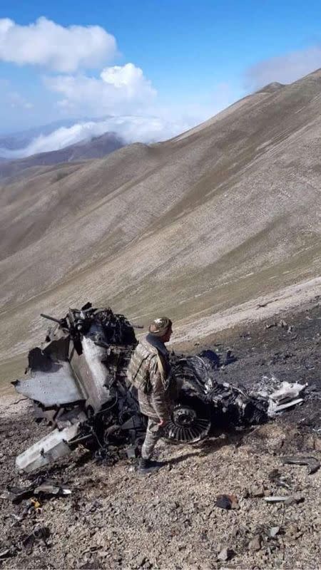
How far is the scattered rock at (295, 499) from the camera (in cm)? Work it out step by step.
Edges: (284, 501), (304, 499)
Real size: about 28.5 cm
Size in the image = sqrt((304 - 284)^2 + (501 - 499)^2) = 20 px
Focal length: about 500 px
Depth = focal length * real size / size in the image = 500 * 28.5 / 20 = 712.5 cm
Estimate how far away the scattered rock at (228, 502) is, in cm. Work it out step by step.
Edges: (215, 502), (238, 504)
Real size: about 35.0 cm
Size in the image = sqrt((238 - 215)^2 + (504 - 502)^2) = 23 px
Depth = focal length * real size / size in the image = 500 * 35.0 / 23 = 760.9 cm
